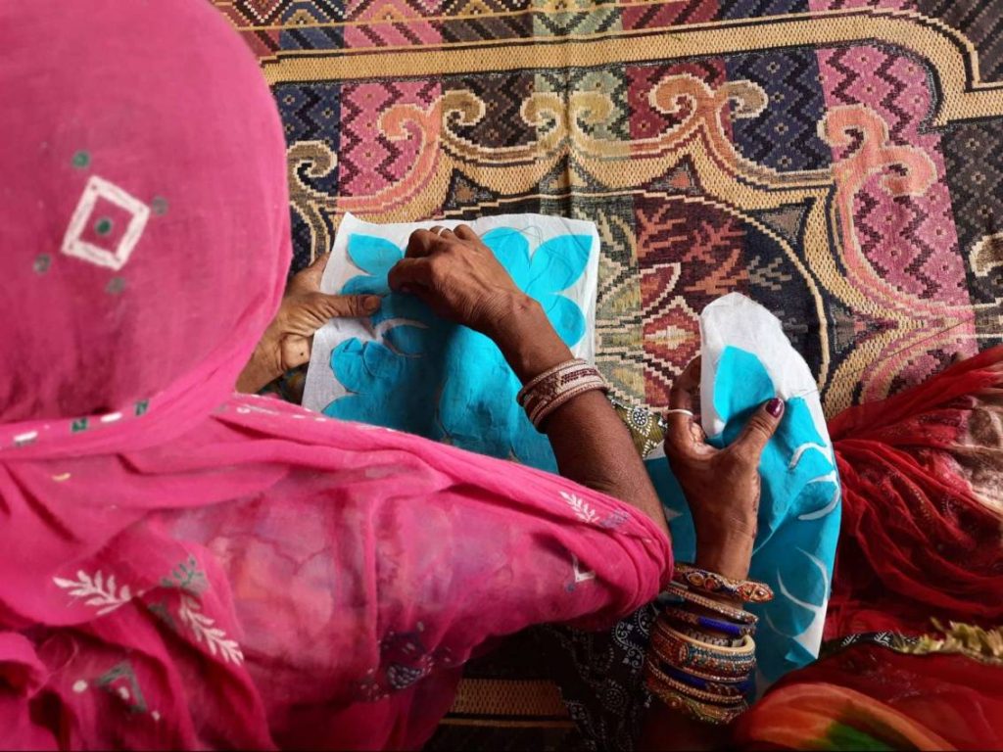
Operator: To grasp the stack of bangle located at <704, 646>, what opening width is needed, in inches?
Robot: Approximately 2.6 inches.
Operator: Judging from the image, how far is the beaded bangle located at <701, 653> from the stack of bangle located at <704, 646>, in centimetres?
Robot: About 0.4 centimetres apart.
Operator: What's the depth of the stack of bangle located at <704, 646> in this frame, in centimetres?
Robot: About 63.7 centimetres from the camera.
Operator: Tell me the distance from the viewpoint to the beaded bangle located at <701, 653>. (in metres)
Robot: 0.636 metres or so.
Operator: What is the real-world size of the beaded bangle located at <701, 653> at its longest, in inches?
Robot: 2.7 inches.
